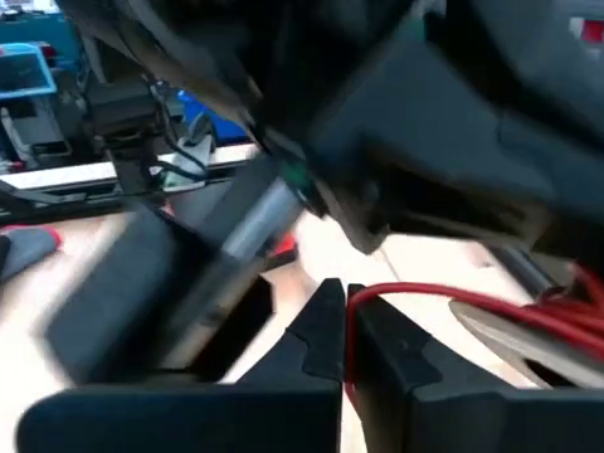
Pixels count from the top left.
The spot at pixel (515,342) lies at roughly 9 cm from the camera.
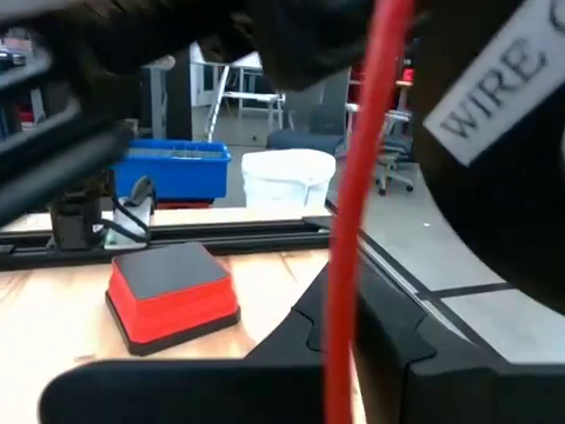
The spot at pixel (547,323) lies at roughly 167 cm from the camera.
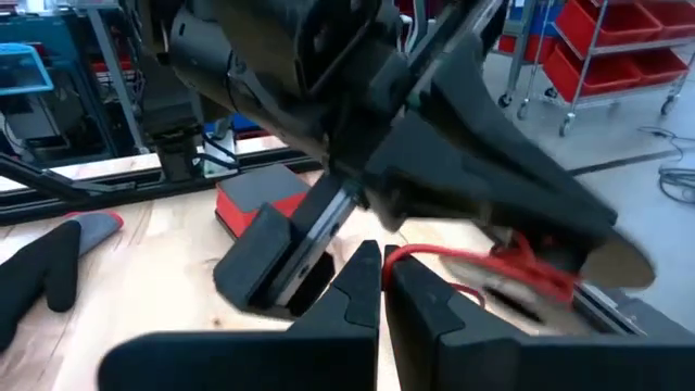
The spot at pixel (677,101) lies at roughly 310 cm from the camera.
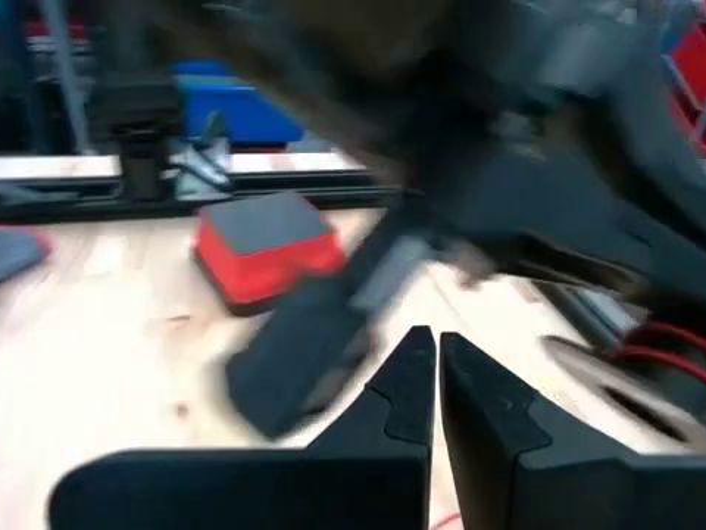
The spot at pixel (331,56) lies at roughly 11 cm from the camera.
